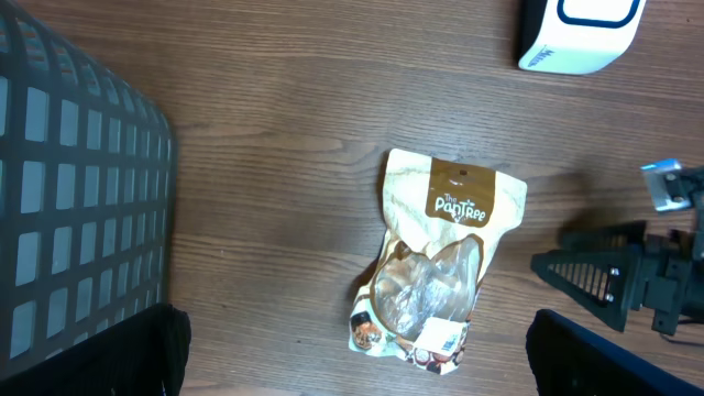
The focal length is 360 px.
[request] Suppose the picture is drawn on a screen starting at its top row. Which shows up first, the packet @ (453, 202) or the barcode @ (448, 347)?
[reply] the packet
[request] When a scanner sweeps this picture from top to bottom, does it reach the packet @ (453, 202) later than the barcode @ (448, 347)?
[reply] no
[request] If the barcode @ (448, 347) switched sides relative to the gripper, would it end up on the camera's left?
[reply] yes
